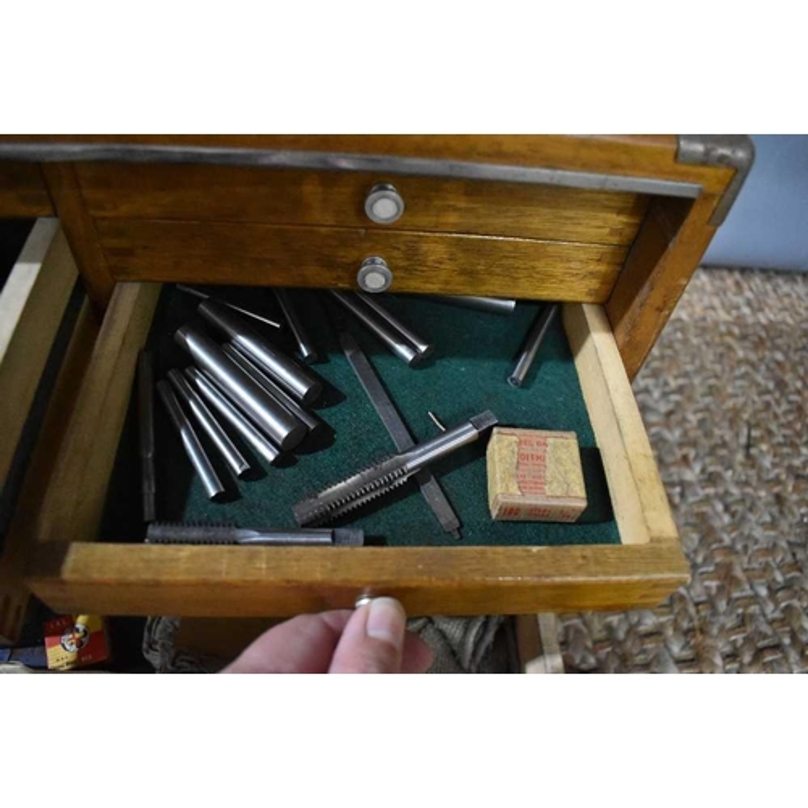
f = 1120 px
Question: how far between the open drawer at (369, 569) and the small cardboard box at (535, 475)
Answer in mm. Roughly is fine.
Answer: 88mm

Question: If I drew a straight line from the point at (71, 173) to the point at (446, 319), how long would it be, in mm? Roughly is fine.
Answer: 191mm

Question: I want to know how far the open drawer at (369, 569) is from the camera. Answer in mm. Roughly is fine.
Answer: 421mm

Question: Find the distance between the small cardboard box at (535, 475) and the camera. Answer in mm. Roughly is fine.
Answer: 466mm

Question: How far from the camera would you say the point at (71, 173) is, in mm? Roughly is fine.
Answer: 455mm

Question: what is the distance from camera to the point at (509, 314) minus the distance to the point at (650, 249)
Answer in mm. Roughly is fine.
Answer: 75mm

